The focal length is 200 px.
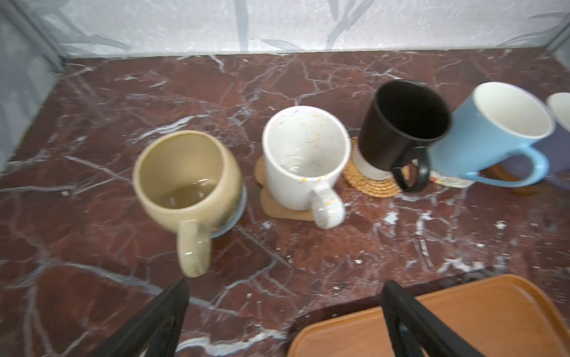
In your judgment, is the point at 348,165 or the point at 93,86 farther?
the point at 93,86

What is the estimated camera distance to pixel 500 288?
0.242 meters

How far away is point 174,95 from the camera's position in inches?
14.59

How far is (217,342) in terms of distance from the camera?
0.684ft

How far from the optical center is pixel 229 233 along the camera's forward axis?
0.857 feet

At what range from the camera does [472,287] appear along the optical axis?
0.782 feet

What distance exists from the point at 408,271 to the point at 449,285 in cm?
4.8

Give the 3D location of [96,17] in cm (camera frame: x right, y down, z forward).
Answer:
(-36.4, -28.9, 38.8)

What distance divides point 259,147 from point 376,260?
8.87 inches

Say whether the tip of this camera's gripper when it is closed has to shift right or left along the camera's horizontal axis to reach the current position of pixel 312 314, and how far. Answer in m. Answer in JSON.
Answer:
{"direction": "right", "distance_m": 0.032}

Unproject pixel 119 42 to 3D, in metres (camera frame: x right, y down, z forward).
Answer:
(-0.351, -0.270, 0.426)

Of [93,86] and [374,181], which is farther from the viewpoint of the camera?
[93,86]

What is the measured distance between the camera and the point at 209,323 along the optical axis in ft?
0.708

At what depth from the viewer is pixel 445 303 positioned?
0.232m

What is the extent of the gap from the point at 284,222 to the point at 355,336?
0.455 feet

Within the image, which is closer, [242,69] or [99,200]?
[99,200]

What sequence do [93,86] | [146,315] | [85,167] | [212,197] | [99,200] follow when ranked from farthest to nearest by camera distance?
[93,86]
[85,167]
[99,200]
[212,197]
[146,315]

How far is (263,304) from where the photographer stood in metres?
0.226

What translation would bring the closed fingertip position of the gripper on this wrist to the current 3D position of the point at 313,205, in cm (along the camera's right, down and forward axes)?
(3.0, -2.4, 11.0)

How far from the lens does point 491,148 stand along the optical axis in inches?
9.32

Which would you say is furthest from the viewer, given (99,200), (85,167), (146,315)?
(85,167)

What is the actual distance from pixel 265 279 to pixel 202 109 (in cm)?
28.5

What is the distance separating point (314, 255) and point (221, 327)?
0.414ft

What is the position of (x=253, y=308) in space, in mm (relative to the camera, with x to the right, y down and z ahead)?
(-34, 136, 224)

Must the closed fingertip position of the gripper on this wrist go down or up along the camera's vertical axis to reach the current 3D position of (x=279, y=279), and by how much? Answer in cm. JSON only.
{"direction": "down", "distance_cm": 6.2}

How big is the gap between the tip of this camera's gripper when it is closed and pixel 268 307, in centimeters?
15.7

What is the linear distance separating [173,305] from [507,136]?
333mm
